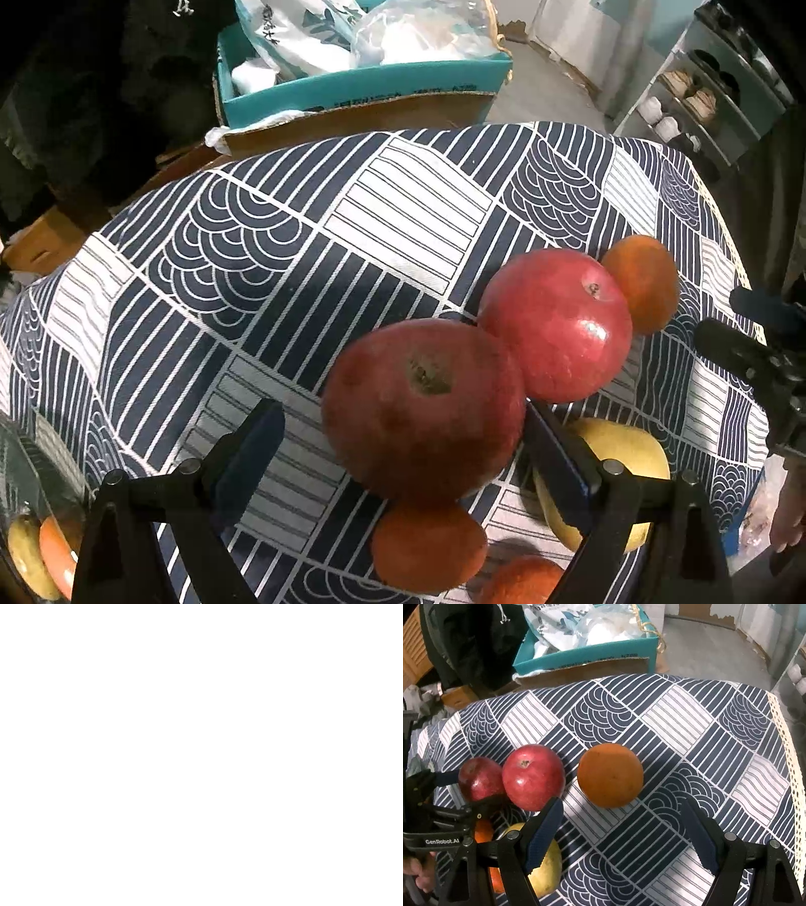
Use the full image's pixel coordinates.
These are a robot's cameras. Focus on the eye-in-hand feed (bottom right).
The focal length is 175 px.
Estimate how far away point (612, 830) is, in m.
0.174
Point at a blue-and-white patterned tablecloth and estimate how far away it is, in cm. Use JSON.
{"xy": [686, 730], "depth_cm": 20.7}
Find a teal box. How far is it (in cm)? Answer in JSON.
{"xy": [583, 656], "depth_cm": 33.8}
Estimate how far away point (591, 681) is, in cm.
22.0
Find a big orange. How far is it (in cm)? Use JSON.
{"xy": [611, 775], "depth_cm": 14.8}
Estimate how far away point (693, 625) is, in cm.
103.2
